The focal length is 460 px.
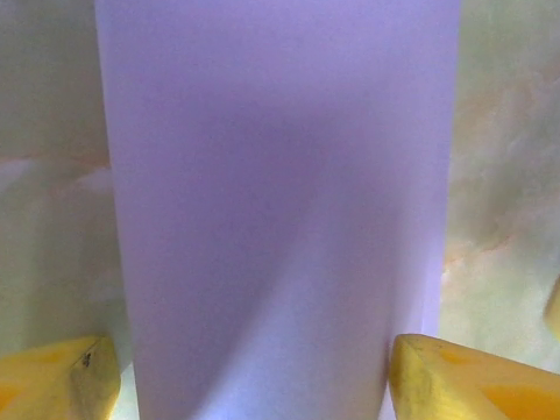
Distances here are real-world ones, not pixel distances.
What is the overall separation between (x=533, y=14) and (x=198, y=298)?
0.367 feet

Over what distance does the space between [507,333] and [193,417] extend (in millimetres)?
111

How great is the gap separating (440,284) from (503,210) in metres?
0.029

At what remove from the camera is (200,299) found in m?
0.080

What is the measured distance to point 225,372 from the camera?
8.4 centimetres

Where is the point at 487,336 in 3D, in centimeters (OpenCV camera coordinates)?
(6.4, 3.9, 14.9)

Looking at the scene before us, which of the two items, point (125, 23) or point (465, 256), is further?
point (465, 256)

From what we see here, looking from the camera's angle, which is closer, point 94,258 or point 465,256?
point 94,258

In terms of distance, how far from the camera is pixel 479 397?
0.069m

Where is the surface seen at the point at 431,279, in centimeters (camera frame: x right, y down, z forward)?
(3.9, 1.8, 12.4)

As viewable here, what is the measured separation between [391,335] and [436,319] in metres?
0.034

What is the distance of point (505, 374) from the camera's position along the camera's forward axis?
0.077 metres

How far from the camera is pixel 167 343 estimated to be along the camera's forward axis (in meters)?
0.083

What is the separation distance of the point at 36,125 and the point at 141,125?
0.019m

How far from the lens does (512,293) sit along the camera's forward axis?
0.149m

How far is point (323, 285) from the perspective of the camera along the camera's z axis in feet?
0.283

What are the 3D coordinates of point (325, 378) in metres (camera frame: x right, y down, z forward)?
(0.009, 0.032, 0.090)

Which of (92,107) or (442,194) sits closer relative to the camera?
(92,107)

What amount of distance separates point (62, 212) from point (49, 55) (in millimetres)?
28

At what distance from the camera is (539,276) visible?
15.3cm

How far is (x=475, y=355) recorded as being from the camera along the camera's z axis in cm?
8.3
